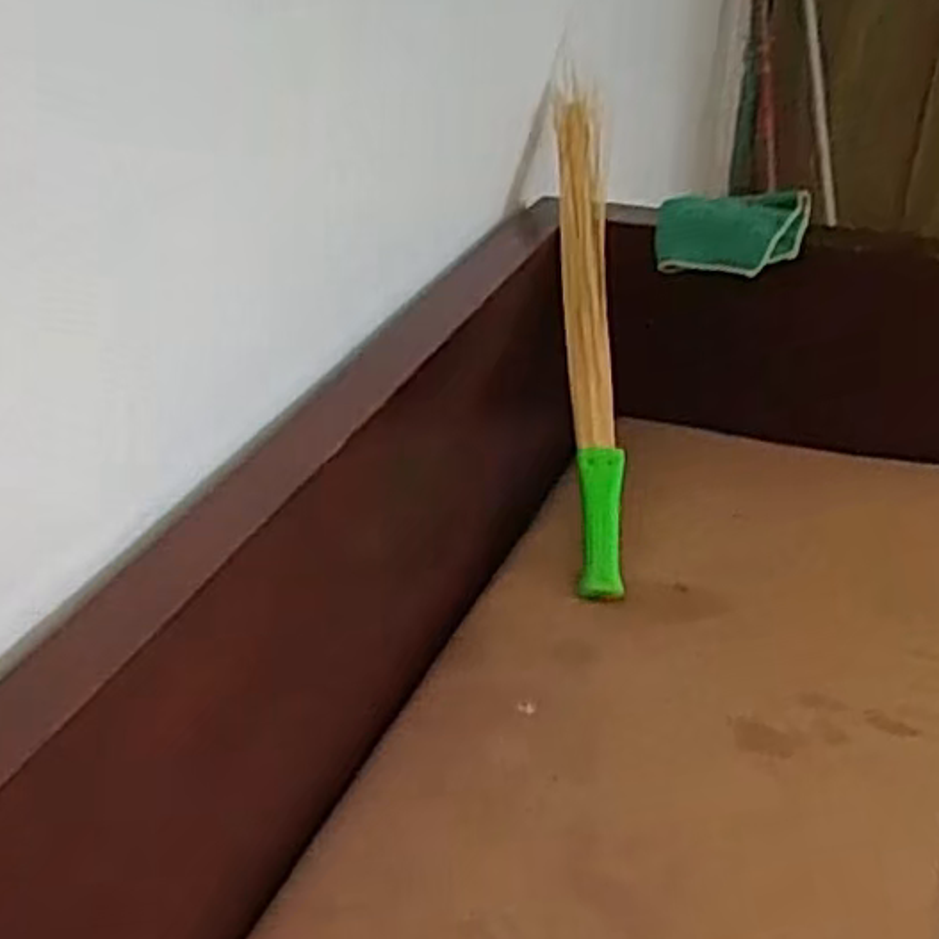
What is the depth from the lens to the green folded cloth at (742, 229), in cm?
122.8
